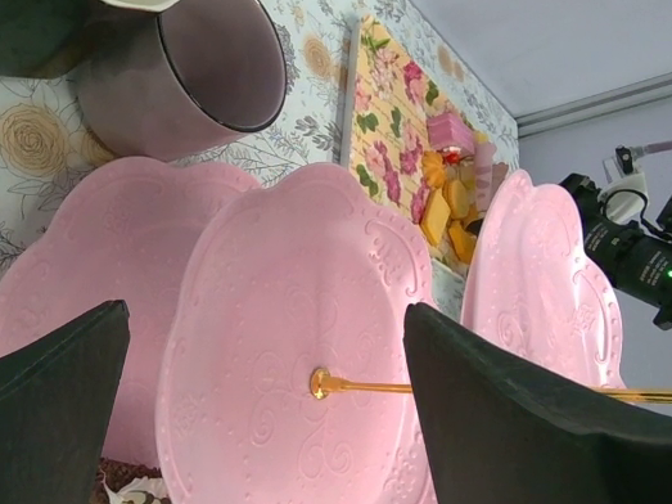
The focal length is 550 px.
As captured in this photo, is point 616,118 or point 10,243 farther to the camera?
point 616,118

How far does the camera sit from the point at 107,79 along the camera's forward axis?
265 millimetres

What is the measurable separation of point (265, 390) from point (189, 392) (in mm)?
44

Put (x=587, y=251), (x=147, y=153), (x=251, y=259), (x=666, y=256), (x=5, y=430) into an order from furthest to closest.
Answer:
(x=587, y=251) > (x=666, y=256) > (x=147, y=153) > (x=251, y=259) > (x=5, y=430)

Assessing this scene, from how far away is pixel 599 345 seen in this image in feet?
0.772

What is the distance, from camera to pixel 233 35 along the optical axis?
12.18 inches

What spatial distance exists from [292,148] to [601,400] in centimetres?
37.6

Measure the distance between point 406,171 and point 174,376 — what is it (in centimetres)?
43.5

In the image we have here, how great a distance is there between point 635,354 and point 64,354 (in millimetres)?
833

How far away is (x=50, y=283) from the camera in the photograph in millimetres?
249

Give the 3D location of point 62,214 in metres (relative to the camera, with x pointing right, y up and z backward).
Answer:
(-0.132, 0.018, -0.252)

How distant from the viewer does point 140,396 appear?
290 millimetres

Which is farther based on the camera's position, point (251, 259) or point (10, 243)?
point (10, 243)

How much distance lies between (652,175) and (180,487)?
33.45 inches

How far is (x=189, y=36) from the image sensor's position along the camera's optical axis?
0.313 meters

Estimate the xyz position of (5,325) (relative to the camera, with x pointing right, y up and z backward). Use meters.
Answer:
(-0.145, -0.033, -0.227)

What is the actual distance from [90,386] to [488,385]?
0.080 metres

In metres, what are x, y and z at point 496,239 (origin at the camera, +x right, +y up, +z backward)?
(0.046, 0.004, -0.166)

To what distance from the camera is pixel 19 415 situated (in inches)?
3.17

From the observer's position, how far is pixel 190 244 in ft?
1.087

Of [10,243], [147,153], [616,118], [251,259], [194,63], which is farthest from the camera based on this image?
[616,118]

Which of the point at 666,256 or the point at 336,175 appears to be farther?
the point at 666,256

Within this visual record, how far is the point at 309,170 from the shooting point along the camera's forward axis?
24.8 cm
